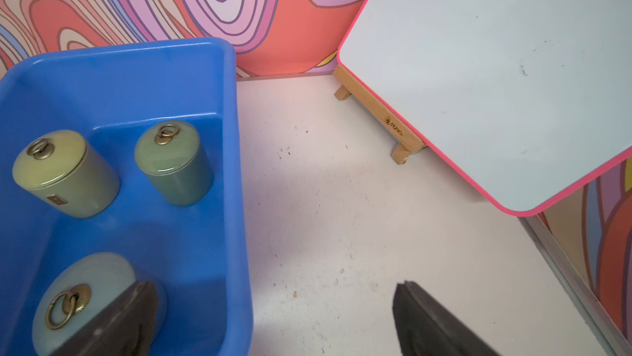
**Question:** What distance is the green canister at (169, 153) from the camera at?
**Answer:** 11.8 in

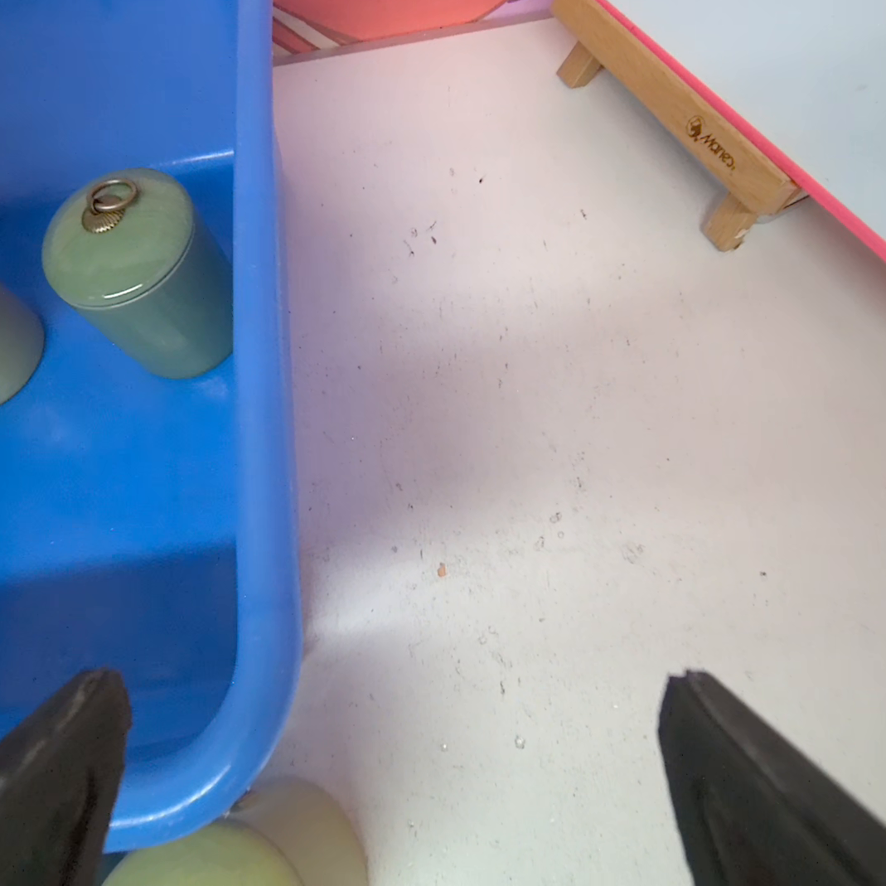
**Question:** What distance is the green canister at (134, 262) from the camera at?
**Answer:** 10.8 in

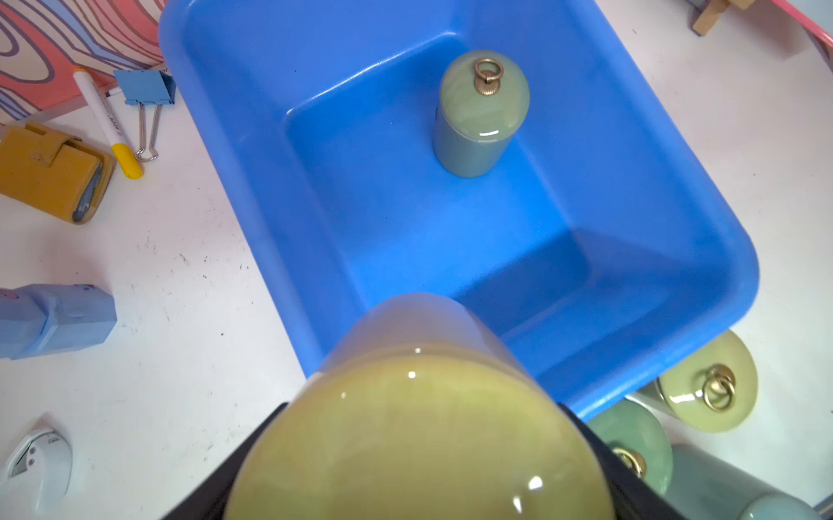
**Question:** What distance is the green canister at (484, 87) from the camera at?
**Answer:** 9.6 in

